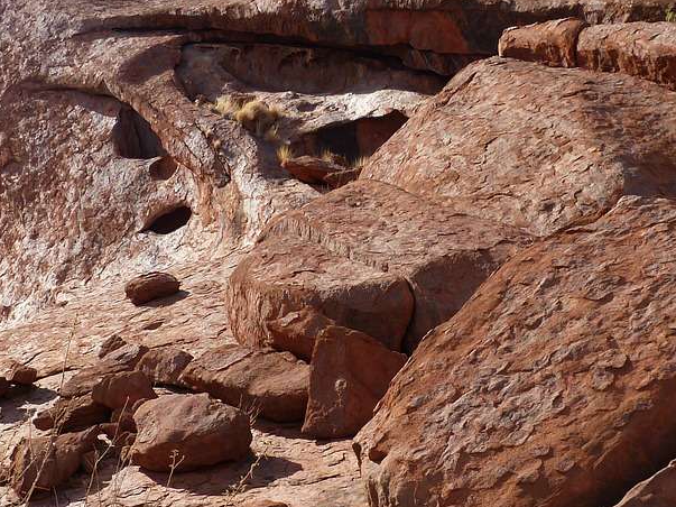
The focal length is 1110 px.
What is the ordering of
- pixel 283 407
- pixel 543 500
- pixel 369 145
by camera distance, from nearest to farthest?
pixel 543 500 → pixel 283 407 → pixel 369 145

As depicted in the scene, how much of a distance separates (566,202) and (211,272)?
3005 millimetres

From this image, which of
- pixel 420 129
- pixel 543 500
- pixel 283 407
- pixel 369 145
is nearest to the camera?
pixel 543 500

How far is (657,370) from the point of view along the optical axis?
4.21 meters

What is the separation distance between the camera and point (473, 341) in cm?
470

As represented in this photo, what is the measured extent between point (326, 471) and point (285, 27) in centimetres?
688

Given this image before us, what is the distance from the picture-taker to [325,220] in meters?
6.94

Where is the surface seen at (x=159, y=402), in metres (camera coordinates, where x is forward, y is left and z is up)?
(5.86, 0.95, -0.79)

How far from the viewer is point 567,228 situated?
16.9ft

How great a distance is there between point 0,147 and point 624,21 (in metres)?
6.74

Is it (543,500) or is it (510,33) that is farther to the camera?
(510,33)

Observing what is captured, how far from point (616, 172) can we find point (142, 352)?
9.90 feet

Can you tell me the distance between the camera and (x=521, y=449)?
13.6 ft

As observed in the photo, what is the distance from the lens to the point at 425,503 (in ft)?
13.8

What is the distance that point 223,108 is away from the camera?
10.6 metres

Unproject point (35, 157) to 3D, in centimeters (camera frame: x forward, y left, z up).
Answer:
(1170, 320, 101)

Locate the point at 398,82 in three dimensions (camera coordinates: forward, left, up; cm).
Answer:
(1062, -56, 159)

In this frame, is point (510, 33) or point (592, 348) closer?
point (592, 348)

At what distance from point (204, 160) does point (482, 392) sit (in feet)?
19.5

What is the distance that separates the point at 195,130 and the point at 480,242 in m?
4.61

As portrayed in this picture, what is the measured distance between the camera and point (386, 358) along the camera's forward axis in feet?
18.6

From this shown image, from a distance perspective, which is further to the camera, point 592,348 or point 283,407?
point 283,407

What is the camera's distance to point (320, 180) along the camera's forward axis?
944cm
